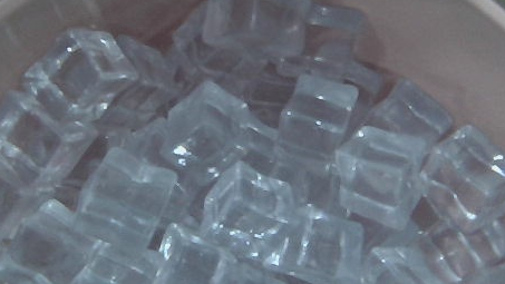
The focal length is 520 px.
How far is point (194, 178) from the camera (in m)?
0.170
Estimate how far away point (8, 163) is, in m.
0.162
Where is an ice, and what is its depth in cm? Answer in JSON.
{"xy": [474, 179], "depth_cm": 17.0}
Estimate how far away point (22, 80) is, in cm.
16.7
